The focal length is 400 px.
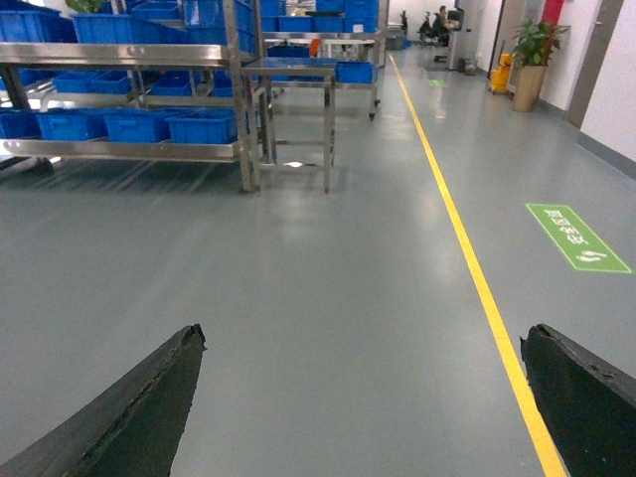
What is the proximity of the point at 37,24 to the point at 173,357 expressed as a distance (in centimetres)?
280.1

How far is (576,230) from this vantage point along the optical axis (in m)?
2.25

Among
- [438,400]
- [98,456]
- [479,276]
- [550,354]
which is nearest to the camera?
[98,456]

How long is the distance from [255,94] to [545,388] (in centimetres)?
259.6

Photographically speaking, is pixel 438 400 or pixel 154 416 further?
pixel 438 400

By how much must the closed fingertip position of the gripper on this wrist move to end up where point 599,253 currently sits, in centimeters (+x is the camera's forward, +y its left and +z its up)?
(192.8, -139.8, -1.2)

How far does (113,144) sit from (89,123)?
0.26 metres

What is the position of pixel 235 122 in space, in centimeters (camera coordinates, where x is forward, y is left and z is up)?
(254.3, 56.5, 79.3)

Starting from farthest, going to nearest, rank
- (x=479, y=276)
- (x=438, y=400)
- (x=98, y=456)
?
(x=479, y=276), (x=438, y=400), (x=98, y=456)

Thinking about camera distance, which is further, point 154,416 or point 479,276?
point 479,276

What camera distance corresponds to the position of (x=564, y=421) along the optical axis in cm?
8.6

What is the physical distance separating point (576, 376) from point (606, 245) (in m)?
2.48

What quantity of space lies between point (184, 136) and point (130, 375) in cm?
254.1

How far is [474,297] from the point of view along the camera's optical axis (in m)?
1.71

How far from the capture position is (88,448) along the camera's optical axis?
0.06m

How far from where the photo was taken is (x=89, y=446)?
6.1cm

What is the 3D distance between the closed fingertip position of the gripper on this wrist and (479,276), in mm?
1884

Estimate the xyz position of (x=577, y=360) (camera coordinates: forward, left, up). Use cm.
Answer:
(8.5, -5.5, -2.4)

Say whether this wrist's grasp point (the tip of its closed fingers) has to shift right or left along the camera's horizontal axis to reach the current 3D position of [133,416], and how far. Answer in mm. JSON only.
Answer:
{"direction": "left", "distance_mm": 42}

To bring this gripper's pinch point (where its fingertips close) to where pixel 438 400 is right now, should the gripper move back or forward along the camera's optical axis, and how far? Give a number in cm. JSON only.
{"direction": "forward", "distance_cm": 115.7}

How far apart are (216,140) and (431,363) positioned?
5.782ft

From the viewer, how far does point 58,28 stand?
222.6cm

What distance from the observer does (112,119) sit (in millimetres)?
2410

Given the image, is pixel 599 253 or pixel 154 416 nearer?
pixel 154 416

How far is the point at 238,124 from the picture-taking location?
242.5 cm

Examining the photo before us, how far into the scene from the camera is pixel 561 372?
8.6 centimetres

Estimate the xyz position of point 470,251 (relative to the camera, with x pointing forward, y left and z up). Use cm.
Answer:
(203.4, -74.6, -2.5)
